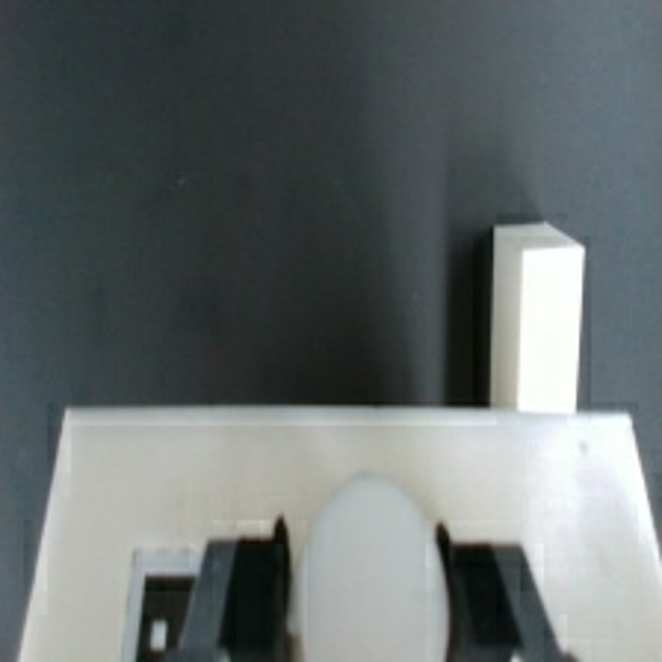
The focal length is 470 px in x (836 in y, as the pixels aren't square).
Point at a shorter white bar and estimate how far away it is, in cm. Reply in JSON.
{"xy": [539, 270], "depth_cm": 15.9}
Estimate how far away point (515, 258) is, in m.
0.165
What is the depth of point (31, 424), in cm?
19.9
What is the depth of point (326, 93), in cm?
17.8
